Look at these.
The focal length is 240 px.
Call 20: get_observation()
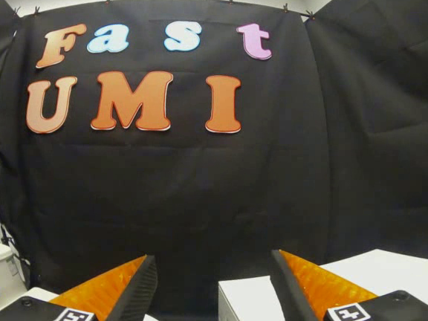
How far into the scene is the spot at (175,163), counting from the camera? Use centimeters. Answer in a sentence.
It's 110.9 centimetres away.
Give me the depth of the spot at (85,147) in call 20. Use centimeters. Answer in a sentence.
It's roughly 106.0 centimetres from the lens.
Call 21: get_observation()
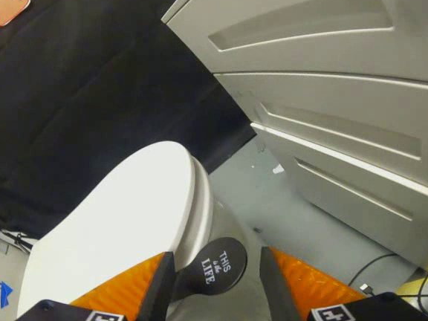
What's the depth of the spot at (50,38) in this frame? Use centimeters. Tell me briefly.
Depth: 63.3 centimetres.
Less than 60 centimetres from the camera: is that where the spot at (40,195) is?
no
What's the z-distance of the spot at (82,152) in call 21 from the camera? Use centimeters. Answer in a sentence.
I'd say 100.9 centimetres.
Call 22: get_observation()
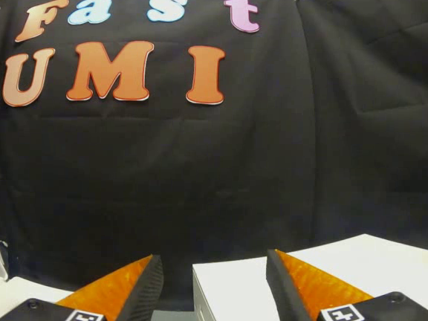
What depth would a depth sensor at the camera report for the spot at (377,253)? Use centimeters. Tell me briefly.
Maybe 44.6 centimetres.
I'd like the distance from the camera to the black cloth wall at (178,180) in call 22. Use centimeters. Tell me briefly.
106.6 centimetres from the camera.
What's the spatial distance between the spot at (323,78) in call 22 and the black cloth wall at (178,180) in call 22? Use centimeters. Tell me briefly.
Looks like 93.5 centimetres.
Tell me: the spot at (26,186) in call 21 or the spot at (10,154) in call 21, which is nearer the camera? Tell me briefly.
Looks like the spot at (10,154) in call 21.
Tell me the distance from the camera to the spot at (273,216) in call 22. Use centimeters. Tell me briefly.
Estimated at 114.8 centimetres.
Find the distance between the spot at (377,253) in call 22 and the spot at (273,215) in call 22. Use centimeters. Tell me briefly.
~71.1 centimetres
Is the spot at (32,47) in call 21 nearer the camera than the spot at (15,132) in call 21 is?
yes
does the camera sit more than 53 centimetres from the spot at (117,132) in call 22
yes
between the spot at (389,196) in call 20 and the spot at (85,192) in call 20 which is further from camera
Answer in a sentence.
It's the spot at (85,192) in call 20.
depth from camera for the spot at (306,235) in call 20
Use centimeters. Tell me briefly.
Roughly 115.3 centimetres.
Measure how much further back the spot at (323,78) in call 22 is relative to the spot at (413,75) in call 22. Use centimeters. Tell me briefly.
By about 42.1 centimetres.
